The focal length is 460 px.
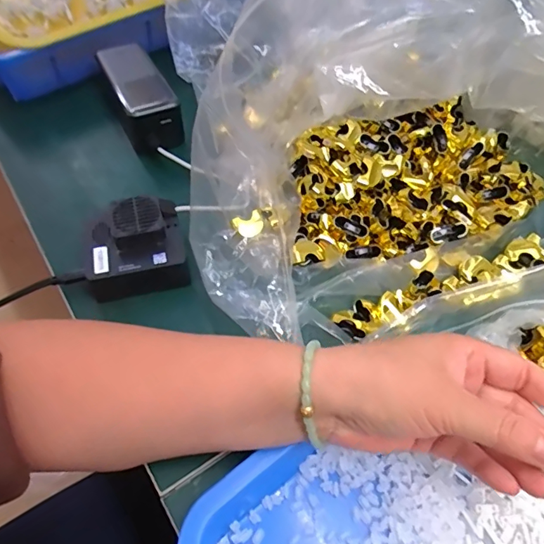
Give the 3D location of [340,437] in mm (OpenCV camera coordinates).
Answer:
(38, 94, 259)

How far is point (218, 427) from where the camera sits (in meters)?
0.260

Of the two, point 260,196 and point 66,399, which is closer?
point 66,399

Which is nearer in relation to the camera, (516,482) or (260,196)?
(516,482)

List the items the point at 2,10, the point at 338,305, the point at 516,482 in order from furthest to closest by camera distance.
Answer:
1. the point at 2,10
2. the point at 338,305
3. the point at 516,482

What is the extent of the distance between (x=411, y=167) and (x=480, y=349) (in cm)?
21.4

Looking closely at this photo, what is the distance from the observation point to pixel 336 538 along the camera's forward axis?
10.81 inches

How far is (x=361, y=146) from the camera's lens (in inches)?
16.26

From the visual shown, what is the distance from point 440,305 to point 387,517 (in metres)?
0.160

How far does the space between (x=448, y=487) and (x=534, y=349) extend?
4.58 inches

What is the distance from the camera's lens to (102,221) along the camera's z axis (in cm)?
37.0

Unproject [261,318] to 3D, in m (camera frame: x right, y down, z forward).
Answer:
(-0.008, 0.034, 0.329)

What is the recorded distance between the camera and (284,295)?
1.090ft

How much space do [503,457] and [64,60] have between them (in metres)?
0.545

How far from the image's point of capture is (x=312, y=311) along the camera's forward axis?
0.345 meters

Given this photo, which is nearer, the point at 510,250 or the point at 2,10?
the point at 510,250

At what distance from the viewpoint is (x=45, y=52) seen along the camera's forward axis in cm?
47.7

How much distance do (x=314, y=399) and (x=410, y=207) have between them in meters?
0.211

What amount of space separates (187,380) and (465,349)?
0.513ft

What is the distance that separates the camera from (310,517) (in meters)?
0.280

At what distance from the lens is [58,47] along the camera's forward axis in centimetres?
48.4

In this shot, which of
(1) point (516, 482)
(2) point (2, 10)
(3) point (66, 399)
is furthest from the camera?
(2) point (2, 10)

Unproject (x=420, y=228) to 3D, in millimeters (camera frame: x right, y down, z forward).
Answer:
(128, -37, 397)
